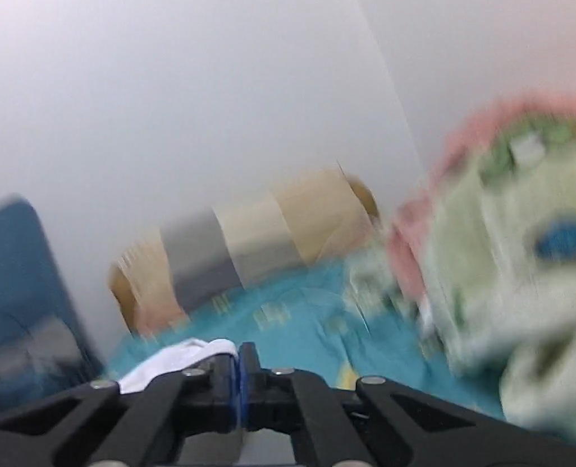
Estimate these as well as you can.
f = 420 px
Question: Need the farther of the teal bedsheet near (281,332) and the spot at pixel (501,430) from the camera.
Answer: the teal bedsheet near (281,332)

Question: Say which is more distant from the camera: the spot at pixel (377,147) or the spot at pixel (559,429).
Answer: the spot at pixel (377,147)

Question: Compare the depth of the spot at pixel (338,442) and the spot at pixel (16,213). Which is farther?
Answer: the spot at pixel (16,213)

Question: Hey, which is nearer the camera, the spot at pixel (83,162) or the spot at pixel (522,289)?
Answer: the spot at pixel (522,289)

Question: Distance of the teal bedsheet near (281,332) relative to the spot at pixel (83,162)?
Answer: about 36.7 inches

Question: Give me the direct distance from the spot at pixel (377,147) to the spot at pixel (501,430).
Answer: about 55.3 inches

